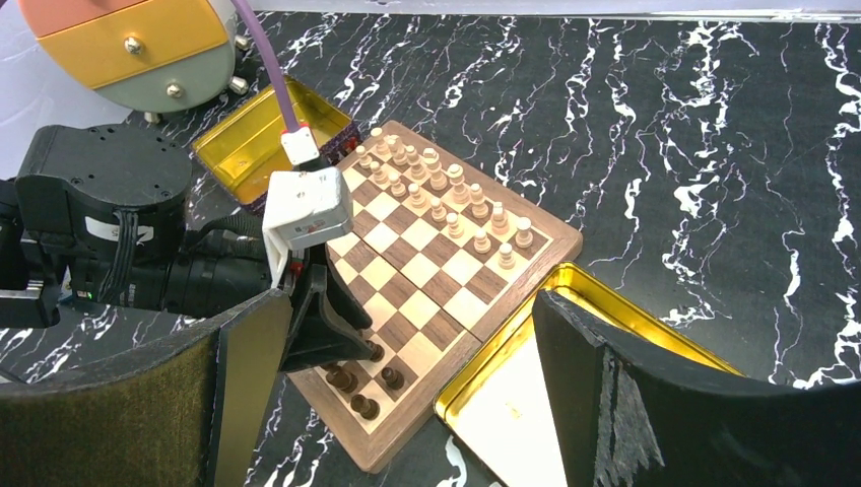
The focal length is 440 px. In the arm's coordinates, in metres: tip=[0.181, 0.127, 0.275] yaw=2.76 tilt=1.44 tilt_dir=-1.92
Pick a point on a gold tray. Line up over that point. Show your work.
Gold tray: pixel (508, 405)
Spot straight below the gripper: (496, 432)
Gap right in the picture ≈ 0.012 m
Gap up in the picture ≈ 0.021 m
Picture right, in the arm's axes = (cos(yaw), sin(yaw)) = (cos(2.76), sin(2.76)) = (-0.928, 0.372)
Picture up, in the arm's axes = (-sin(yaw), cos(yaw)) = (-0.372, -0.928)
Move = gap right * picture right + gap up * picture up = 0.012 * (-0.928, 0.372) + 0.021 * (-0.372, -0.928) = (-0.019, -0.015) m
New position = tip + move = (0.181, 0.127) + (-0.019, -0.015) = (0.162, 0.112) m
Length of the move = sqrt((-0.019)^2 + (-0.015)^2) = 0.024 m
Already lined up (within 0.02 m)? 0.024 >= 0.02, so no
